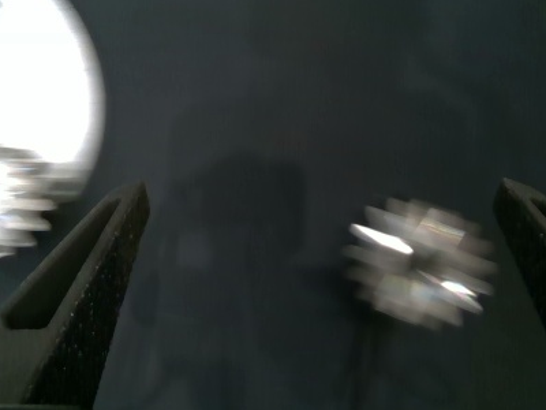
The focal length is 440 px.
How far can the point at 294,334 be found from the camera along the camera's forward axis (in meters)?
0.20

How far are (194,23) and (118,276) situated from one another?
0.421ft

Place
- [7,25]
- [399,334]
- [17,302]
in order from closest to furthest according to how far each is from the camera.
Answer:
[17,302]
[7,25]
[399,334]

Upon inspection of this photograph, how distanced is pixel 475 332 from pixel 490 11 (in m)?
0.15

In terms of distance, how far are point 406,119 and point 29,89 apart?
0.16 meters

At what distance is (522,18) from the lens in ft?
0.65

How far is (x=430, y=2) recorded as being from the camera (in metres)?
0.20

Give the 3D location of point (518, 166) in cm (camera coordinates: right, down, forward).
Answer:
(11.3, -1.8, 20.3)

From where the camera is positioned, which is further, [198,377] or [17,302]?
[198,377]

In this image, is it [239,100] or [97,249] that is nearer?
[97,249]

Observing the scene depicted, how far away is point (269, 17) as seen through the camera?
0.630ft

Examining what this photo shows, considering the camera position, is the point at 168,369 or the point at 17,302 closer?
the point at 17,302

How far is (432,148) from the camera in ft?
0.66

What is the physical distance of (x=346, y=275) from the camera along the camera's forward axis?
0.20 metres

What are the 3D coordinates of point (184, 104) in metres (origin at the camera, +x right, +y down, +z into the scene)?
(-0.038, -0.043, 0.193)

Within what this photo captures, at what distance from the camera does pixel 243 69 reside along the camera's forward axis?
193 millimetres

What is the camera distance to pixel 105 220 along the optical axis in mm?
106

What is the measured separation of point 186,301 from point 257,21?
127mm

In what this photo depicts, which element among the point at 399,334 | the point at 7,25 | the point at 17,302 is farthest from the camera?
the point at 399,334

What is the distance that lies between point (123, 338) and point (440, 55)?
0.19 meters

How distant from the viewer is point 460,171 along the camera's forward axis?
0.661 feet

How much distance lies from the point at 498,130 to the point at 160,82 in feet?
0.50

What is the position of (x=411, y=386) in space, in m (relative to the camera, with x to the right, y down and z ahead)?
(0.067, 0.087, 0.210)
